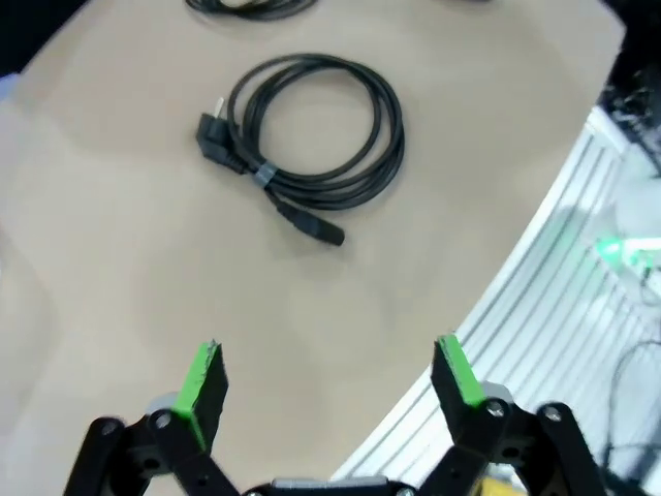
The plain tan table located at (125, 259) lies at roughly 31.5 centimetres from the camera.
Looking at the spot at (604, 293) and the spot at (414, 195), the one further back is the spot at (604, 293).
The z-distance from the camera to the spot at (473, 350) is 46.6 centimetres.
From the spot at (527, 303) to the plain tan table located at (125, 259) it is 50.2 centimetres.
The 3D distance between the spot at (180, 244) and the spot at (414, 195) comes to 21.7 centimetres.
